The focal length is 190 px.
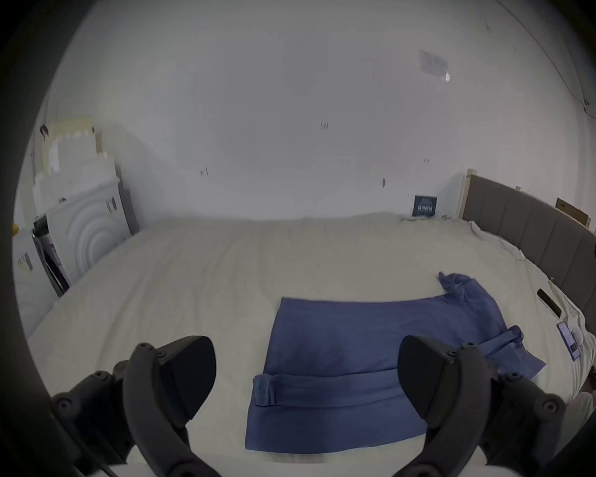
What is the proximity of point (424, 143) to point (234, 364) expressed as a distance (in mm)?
1263

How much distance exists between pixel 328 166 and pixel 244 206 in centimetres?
49.1

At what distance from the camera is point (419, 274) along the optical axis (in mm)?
494

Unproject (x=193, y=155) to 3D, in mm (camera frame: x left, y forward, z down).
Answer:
(571, 897, -453)

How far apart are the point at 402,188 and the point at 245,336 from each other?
3.468 feet

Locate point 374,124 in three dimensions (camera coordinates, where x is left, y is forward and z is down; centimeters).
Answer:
(-38.7, 83.1, -59.3)

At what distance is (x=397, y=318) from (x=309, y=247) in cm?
38.4

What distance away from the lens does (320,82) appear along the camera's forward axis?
2.442ft

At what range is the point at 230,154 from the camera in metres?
0.903

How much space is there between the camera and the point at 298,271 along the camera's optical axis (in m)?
0.538

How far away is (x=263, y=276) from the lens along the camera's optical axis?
0.519 m

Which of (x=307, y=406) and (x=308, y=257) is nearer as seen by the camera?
(x=307, y=406)

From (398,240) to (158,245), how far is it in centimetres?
101.7

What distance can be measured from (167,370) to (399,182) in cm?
115.8

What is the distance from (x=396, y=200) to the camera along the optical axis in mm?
1005

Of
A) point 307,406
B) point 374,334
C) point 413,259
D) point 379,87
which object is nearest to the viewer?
point 307,406

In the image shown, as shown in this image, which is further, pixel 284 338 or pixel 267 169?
pixel 267 169

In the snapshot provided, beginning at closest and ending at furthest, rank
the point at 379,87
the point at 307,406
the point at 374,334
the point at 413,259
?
the point at 307,406 < the point at 374,334 < the point at 413,259 < the point at 379,87

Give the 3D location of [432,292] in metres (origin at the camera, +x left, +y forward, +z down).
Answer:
(-0.358, 0.421, 0.142)

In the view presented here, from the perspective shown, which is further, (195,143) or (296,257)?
(195,143)

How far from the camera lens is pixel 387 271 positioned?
521mm

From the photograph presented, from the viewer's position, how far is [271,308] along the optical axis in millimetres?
414

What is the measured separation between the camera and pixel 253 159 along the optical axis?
36.10 inches
